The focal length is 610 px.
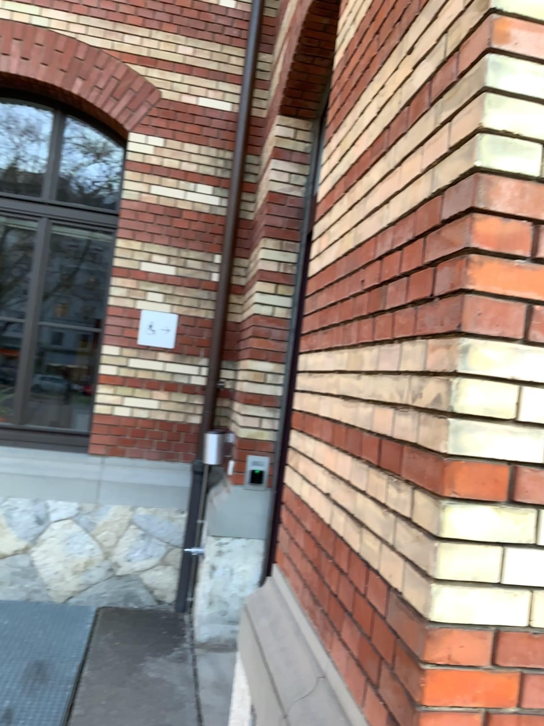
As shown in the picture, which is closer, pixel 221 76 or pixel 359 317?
pixel 359 317

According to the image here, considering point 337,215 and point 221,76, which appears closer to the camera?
point 337,215

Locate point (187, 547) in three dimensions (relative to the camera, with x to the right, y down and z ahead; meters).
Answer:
(-0.59, 1.36, 4.27)

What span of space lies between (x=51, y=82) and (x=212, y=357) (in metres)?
2.27

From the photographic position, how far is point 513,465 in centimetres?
105

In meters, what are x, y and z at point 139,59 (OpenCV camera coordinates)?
(-0.96, -2.15, 4.41)

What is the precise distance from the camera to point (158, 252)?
442 cm

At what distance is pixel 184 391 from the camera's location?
4.43 m

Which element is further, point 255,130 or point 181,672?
point 255,130

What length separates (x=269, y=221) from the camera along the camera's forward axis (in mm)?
3842

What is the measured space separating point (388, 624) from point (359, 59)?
1.68 meters

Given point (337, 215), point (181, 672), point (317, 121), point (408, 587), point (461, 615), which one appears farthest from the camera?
point (317, 121)

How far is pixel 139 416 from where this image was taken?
4379 millimetres

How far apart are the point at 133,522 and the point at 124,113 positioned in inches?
115

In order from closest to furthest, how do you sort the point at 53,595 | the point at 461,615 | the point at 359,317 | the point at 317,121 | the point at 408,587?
the point at 461,615, the point at 408,587, the point at 359,317, the point at 317,121, the point at 53,595

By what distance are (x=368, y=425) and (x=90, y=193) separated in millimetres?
3774

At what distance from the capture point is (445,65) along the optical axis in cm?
123

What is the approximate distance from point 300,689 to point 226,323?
10.5 feet

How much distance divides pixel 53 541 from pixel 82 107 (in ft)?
10.1

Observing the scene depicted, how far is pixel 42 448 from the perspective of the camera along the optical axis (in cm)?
426

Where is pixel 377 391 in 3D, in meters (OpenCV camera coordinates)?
(0.25, 0.08, 1.41)

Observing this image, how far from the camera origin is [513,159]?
1063 mm

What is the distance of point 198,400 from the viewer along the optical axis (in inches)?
175
